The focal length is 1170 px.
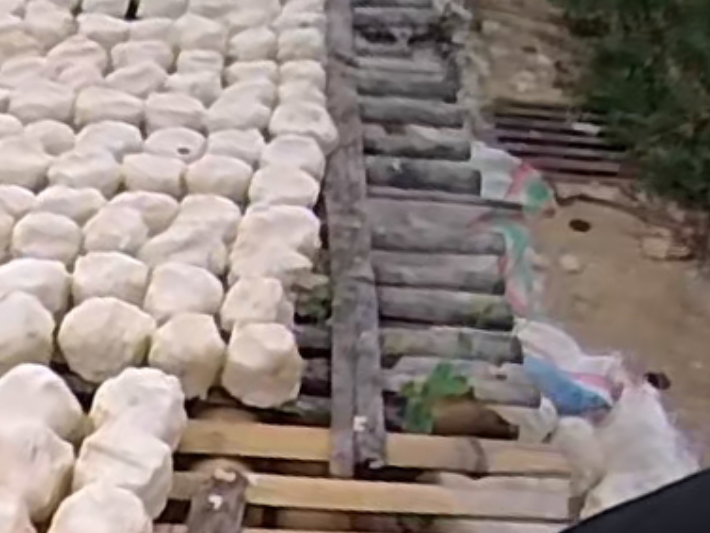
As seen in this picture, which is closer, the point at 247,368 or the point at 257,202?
the point at 247,368

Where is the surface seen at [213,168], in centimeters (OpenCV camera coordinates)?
(-14.1, -9.8, 116.5)

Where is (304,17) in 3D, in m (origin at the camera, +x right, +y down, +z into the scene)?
(-0.064, -0.312, 1.465)

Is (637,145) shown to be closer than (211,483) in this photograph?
No

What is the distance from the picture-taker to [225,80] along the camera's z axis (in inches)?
52.62

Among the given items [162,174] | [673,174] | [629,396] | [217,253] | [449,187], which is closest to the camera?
[217,253]

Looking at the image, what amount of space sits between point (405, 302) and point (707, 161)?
1628 mm

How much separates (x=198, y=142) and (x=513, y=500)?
0.531 metres

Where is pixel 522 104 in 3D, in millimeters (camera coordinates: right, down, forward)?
(399, -386, 2795)

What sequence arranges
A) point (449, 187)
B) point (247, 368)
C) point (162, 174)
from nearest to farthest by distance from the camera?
point (247, 368) → point (162, 174) → point (449, 187)

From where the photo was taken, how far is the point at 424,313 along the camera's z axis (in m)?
1.084

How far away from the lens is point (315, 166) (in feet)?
3.916

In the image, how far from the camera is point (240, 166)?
1.169m

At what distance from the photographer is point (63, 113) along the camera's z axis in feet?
4.088

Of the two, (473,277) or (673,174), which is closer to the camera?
(473,277)

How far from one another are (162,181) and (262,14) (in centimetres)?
38.5

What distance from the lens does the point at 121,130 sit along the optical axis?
121.4cm

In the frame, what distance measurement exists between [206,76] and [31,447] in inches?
25.40

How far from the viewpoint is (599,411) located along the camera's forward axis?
1387mm

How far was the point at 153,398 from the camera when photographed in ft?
2.825

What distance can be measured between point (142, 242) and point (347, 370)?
218 millimetres

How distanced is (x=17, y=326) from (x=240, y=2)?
693 millimetres

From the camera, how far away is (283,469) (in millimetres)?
892
